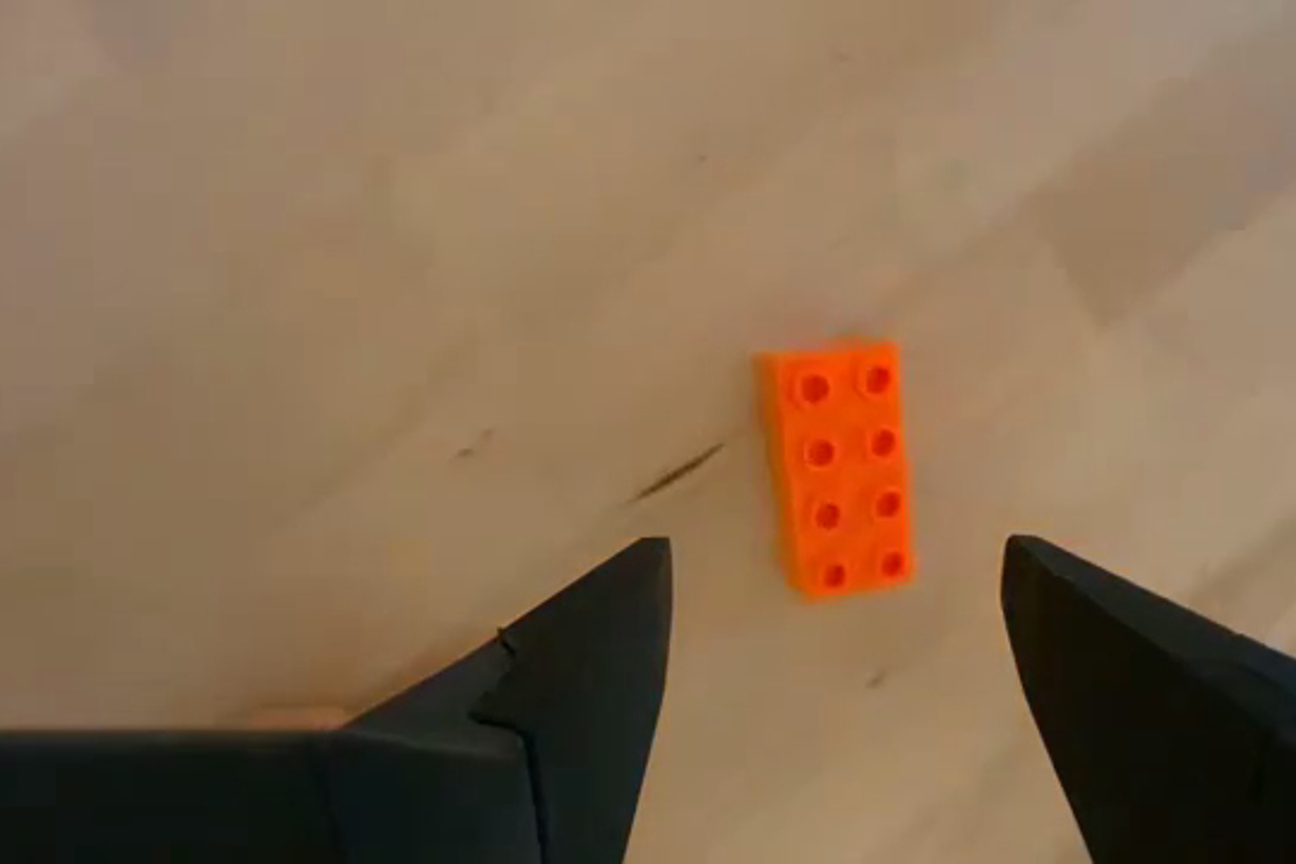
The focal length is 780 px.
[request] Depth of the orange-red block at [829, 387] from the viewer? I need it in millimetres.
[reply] roughly 214 millimetres
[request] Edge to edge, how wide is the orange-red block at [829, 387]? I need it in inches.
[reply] roughly 1.5 inches
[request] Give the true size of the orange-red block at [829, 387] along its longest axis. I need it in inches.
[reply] roughly 2.7 inches
